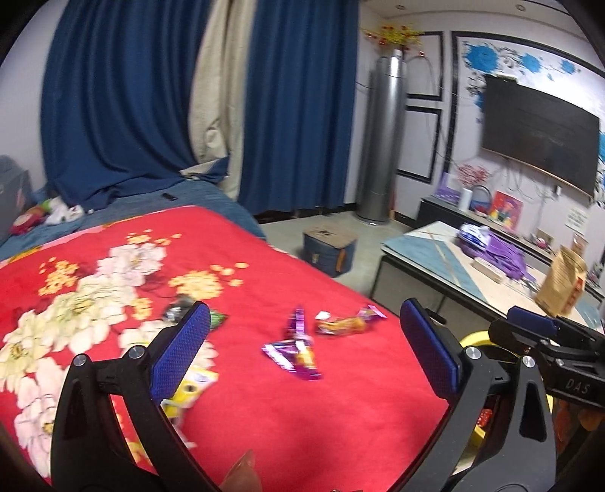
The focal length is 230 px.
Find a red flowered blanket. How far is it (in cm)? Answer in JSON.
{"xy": [312, 422], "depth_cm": 15.7}
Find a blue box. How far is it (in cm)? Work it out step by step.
Pixel: (328, 245)
Edge pixels: (303, 245), (353, 254)
Span in pixels = √((353 - 303)² + (254 - 245)²) = 51 px
Physical span ≈ 31.1 cm
Distance = focal length · physical span / span in pixels = 230 · 31.1 / 51 = 140.3 cm
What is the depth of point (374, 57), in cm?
191.3
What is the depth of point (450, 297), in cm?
66.6
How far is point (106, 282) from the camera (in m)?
0.274
